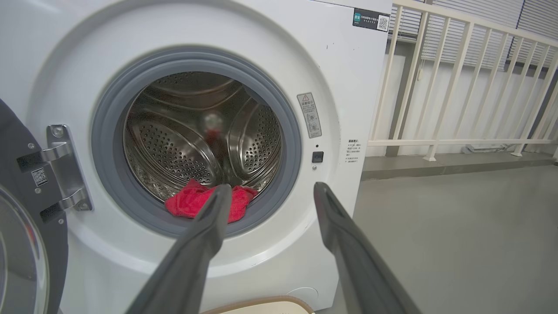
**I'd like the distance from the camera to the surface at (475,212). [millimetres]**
about 1138 mm

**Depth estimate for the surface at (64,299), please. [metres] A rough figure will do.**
about 0.36 m

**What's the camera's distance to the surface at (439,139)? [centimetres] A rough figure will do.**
about 168 cm

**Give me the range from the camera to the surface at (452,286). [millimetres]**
about 692 mm

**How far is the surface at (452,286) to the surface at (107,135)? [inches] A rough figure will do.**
about 40 in

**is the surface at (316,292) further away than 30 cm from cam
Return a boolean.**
true

